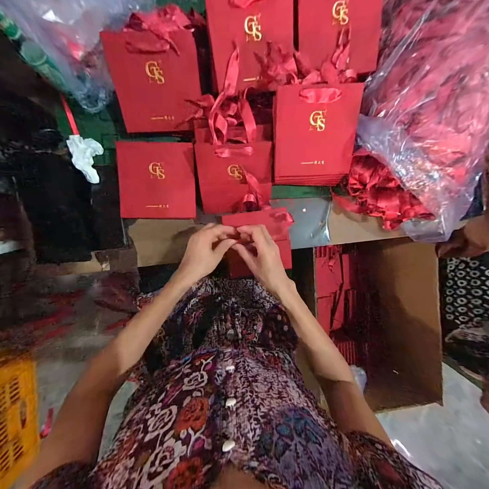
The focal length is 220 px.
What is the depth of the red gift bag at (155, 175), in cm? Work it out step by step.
Opposite edges: (118, 179), (195, 179)
Real size ~ 14.9 cm
Apparent size = 195 - 118 = 77 px
Depth = focal length * real size / apparent size = 220 * 14.9 / 77 = 42.6 cm
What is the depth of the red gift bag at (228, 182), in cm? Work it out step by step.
Opposite edges: (197, 174), (271, 174)
Real size ~ 14.7 cm
Apparent size = 271 - 197 = 74 px
Depth = focal length * real size / apparent size = 220 * 14.7 / 74 = 43.7 cm
